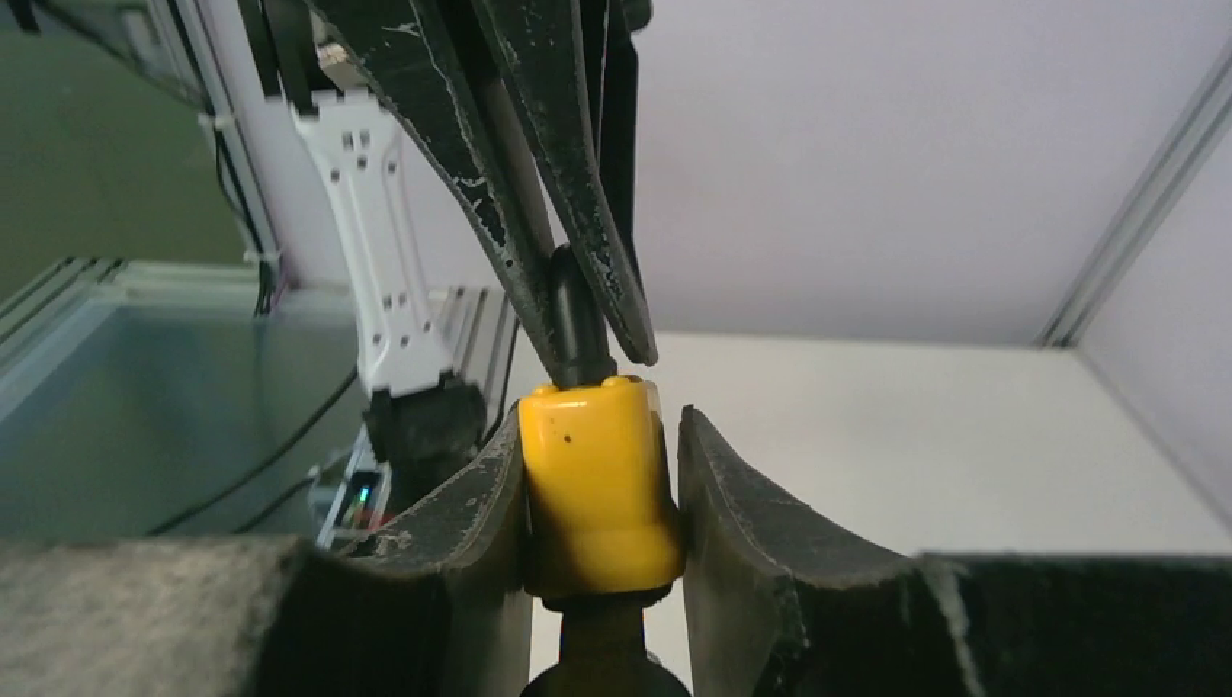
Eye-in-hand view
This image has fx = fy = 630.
the black stub @ <578, 330> maximum length: 2 cm
sensor-to-black stub @ <578, 330> distance: 11 cm
